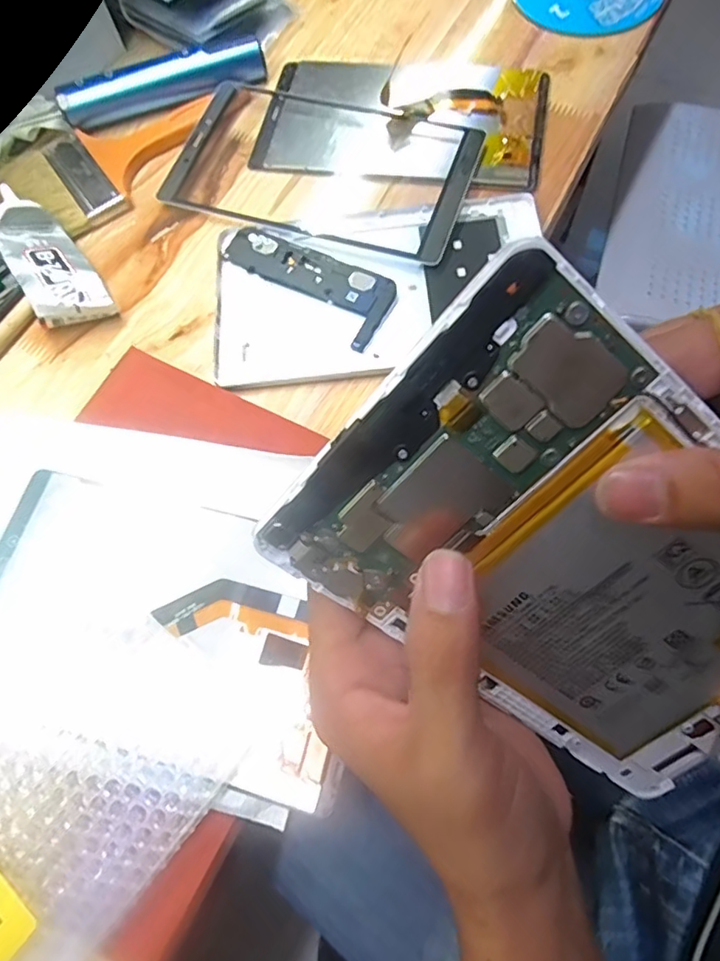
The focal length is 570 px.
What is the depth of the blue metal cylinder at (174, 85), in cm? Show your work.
Endpoints: (61, 112), (264, 54)
Actual size ~ 15.7 cm
Size in pixels = sqrt((264 - 61)**2 + (112 - 54)**2) = 211 px
Distance = focal length * actual size / size in pixels = 570 * 15.7 / 211 = 42.4 cm
